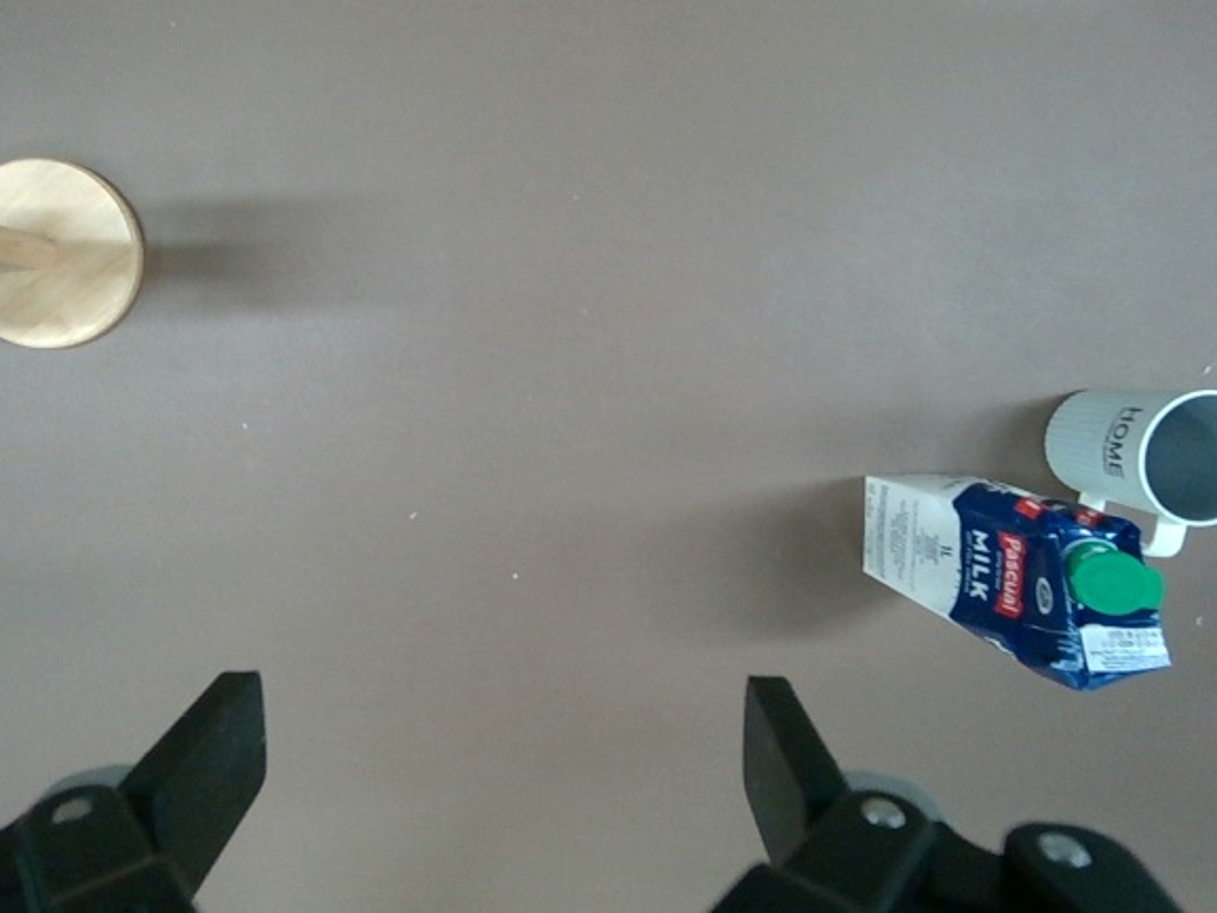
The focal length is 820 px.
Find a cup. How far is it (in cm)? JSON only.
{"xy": [1131, 448], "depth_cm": 49.4}
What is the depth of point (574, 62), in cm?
55.4
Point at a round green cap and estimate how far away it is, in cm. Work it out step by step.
Position in the image: (1108, 580)
Endpoints: (1100, 610), (1128, 553)
Span in the image = sqrt((1128 - 1100)^2 + (610 - 553)^2) = 64 px
Physical span: about 2.9 cm
Depth = focal length * physical span / span in the image = 820 * 2.9 / 64 = 37.2 cm
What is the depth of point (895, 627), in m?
0.59
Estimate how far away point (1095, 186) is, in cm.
57.2
